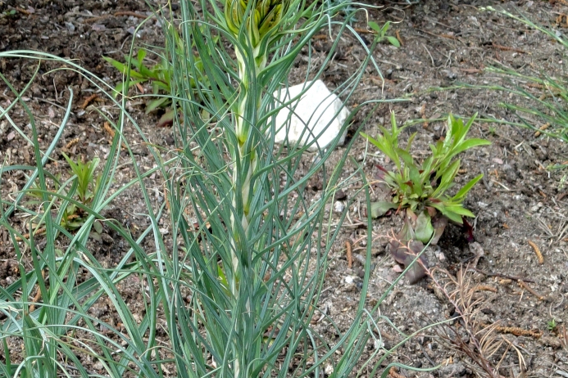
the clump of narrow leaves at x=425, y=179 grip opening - 0.11 metres
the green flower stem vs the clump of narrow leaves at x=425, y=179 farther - the clump of narrow leaves
